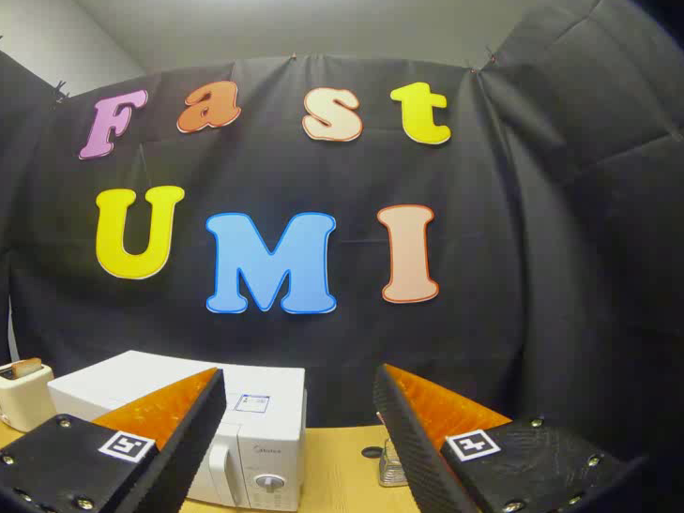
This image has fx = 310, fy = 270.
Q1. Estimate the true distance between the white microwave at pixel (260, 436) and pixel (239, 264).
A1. 52.0 cm.

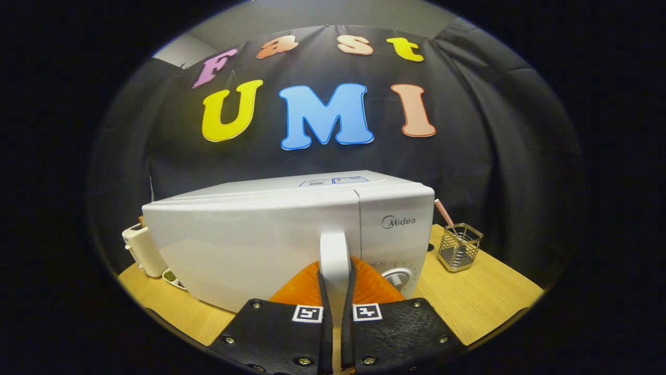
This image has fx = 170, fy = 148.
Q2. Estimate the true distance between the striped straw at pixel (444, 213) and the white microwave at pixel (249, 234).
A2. 37.5 cm.

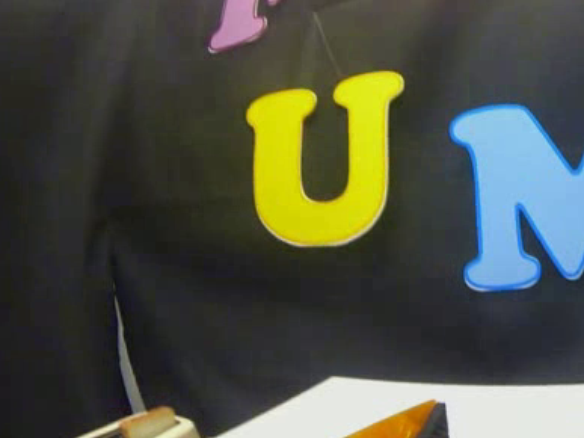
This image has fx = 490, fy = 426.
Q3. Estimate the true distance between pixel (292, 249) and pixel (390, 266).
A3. 19.1 cm.

